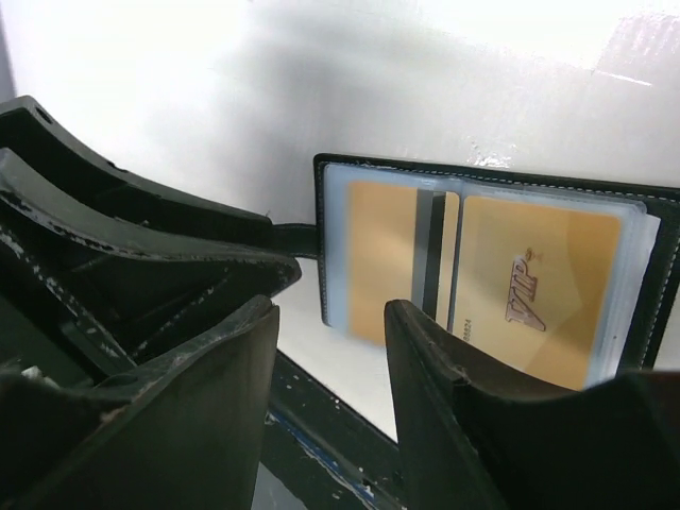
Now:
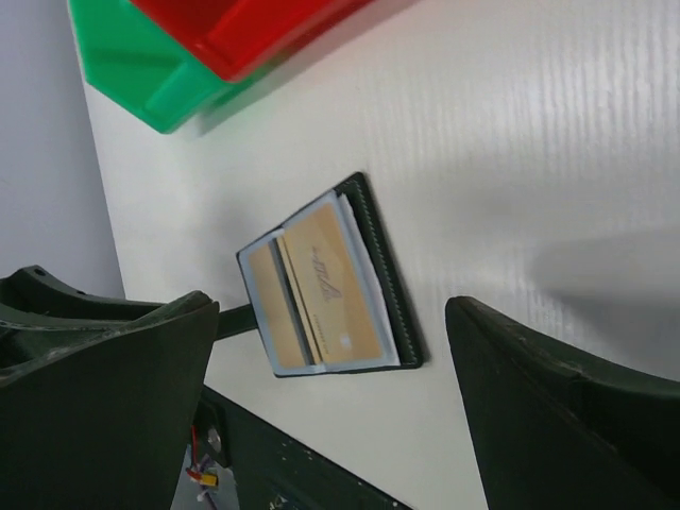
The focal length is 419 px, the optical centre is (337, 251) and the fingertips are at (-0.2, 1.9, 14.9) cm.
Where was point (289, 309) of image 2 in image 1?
[415, 283]
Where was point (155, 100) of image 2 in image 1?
out of view
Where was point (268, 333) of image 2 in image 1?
[342, 282]
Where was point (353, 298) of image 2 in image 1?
[570, 349]
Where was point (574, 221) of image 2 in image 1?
out of view
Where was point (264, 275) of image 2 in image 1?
[373, 215]
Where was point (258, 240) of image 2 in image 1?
[390, 169]
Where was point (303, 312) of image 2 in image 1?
[445, 301]
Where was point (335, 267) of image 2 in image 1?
[561, 298]
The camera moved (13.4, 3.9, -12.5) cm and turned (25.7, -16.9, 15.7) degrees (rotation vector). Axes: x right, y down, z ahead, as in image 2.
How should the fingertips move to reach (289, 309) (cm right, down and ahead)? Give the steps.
In image 1: (415, 283)
Lens distortion: small
Corrected for the turn = (415, 283) rotated by (-25.7, 16.9, -15.7) degrees = (617, 459)
Parallax in x = 617 - 289 = 328 px
Pixels from centre = 617 - 337 = 280 px
Depth = (focal length * move right - pixels from centre * move ahead) / parallax = (419 * 13.4 - 280 * (-12.5)) / 328 = (5614.6 - (-3500)) / 328 = 9114.6 / 328 = 27.8 cm
Right of the camera = (x - centre x) * depth / focal length = (289 - 337) * 27.8 / 419 = -3.2 cm
Down from the camera = (y - centre y) * depth / focal length = (309 - 251) * 27.8 / 419 = 3.8 cm
Offset = (right, down, depth) - fingertips = (-3.2, 3.8, 27.8) - (-0.2, 1.9, 14.9) = (-3.0, 1.9, 12.9) cm
Between the fingers? no
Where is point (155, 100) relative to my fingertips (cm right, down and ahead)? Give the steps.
In image 1: out of view, so can't triangulate
Depth by eye ≈ 30.1 cm
Right of the camera ≈ -13.2 cm
Down from the camera ≈ -11.0 cm
Offset = (right, down, depth) - fingertips = (-13.2, -11.0, 30.1) - (-0.2, 1.9, 14.9) = (-13.0, -12.9, 15.2) cm
Between the fingers? no
